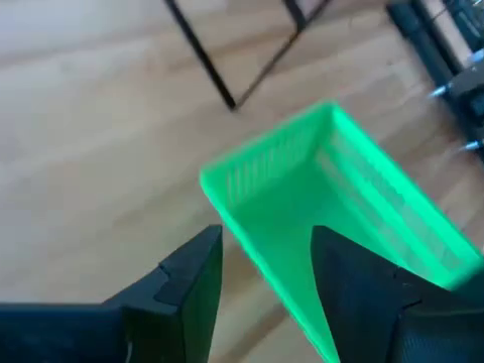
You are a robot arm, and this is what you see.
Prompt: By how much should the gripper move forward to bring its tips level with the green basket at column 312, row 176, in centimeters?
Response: About 23.8 cm.

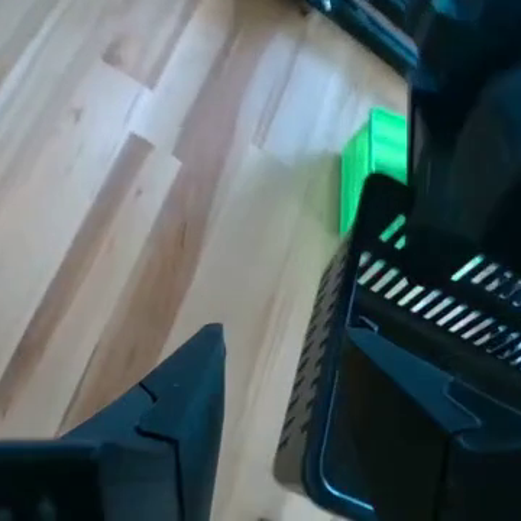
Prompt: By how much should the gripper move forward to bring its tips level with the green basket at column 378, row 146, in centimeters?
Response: About 32.7 cm.

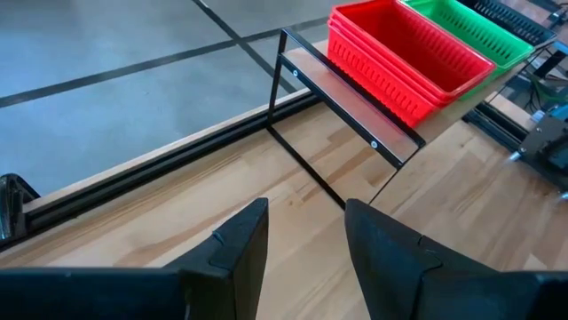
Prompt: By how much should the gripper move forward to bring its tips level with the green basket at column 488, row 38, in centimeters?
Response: About 34.3 cm.

